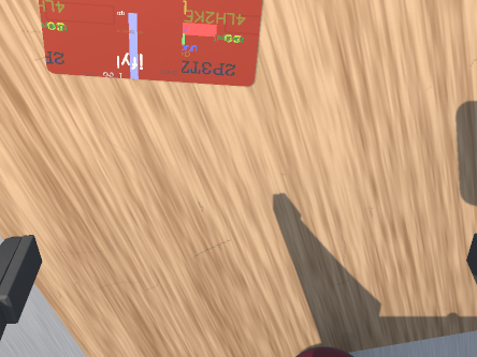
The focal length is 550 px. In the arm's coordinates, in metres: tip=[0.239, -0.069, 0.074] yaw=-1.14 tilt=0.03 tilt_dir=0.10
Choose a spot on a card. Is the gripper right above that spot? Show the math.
Card: at (149, 14)
Where the gripper would land: (247, 17)
Gap right in the image ≈ -0.039 m
Gap up in the image ≈ 0.001 m
Image right, in the arm's axes = (cos(yaw), sin(yaw)) = (cos(-1.14), sin(-1.14)) = (0.418, -0.909)
Image up, in the arm's axes = (-sin(yaw), cos(yaw)) = (0.909, 0.418)
Move = gap right · image right + gap up · image up = -0.039 · (0.418, -0.909) + 0.001 · (0.909, 0.418) = (-0.015, 0.036) m
Target = tip + move = (0.239, -0.069) + (-0.015, 0.036) = (0.224, -0.033) m
Length of the move = √((-0.015)² + 0.036²) = 0.039 m
Lined up (within 0.02 m)? 0.039 ≥ 0.02, so no
